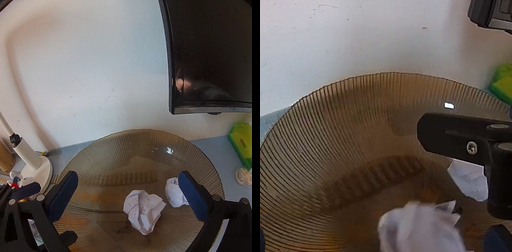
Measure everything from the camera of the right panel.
### How far is the spot at pixel (285, 42) from where the picture was taken? [inches] A rough figure will do.
9in

### Quick check: how far is the spot at pixel (275, 35) from the spot at pixel (321, 32)? [inches] A rough figure will do.
2in

### From the camera, how far is the spot at pixel (279, 38)? [inches] A rough figure will do.
9in

### Quick one: the spot at pixel (321, 32) or the spot at pixel (496, 65), which is farther out from the camera?
the spot at pixel (496, 65)

